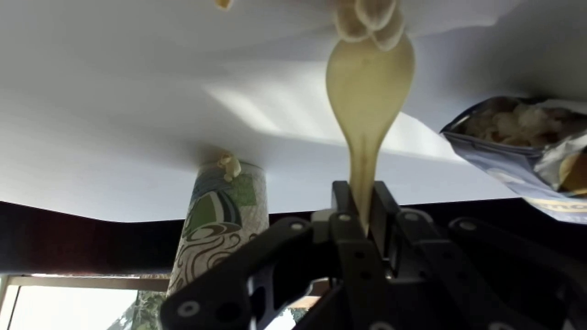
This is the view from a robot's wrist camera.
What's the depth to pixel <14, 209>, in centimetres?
Approximately 134.6 cm.
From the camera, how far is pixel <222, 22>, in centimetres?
It's about 12.6 cm away.
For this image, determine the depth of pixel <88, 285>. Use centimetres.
It's about 148.0 cm away.
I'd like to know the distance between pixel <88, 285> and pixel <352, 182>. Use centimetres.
About 170.1 cm, straight-line.
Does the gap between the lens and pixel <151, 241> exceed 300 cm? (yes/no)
no
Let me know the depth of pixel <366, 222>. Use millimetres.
Pixel <366, 222> sits about 156 mm away.
